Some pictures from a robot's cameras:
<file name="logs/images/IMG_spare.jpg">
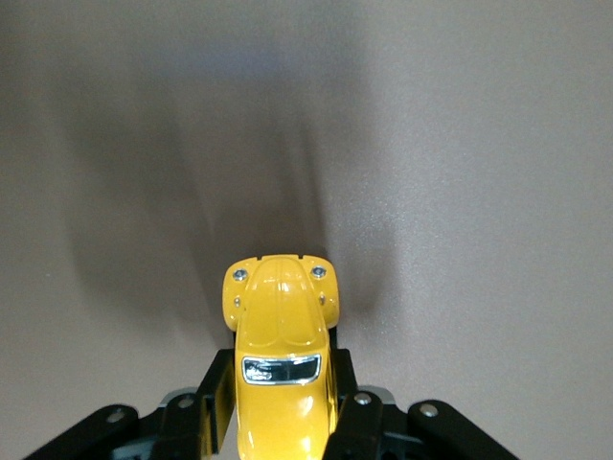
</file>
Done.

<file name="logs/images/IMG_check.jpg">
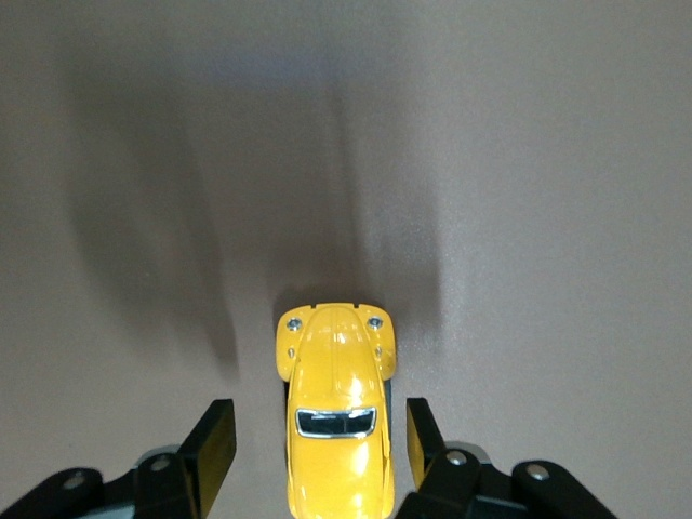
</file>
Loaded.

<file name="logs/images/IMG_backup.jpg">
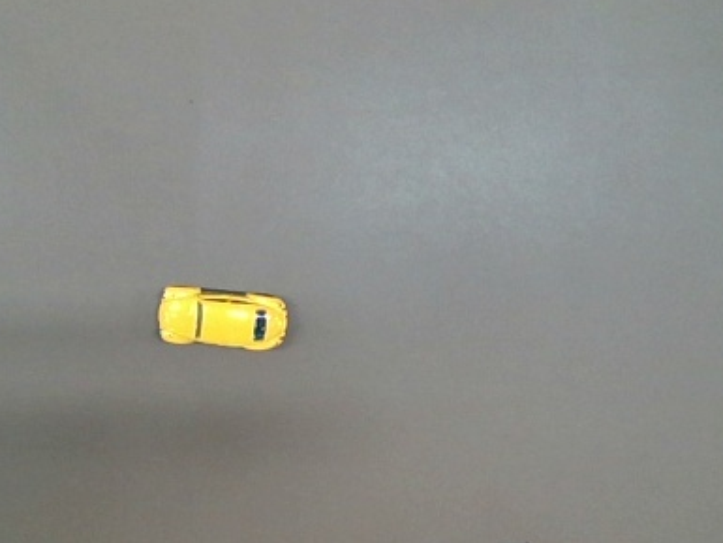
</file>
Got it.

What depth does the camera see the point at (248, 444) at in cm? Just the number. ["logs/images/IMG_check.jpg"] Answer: 18.1
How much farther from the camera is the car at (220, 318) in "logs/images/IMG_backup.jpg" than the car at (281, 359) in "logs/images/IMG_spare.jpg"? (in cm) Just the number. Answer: 45.5
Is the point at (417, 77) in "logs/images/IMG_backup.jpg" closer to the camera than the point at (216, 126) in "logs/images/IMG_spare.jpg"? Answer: No
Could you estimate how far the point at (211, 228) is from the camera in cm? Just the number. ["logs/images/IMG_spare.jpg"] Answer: 15.8
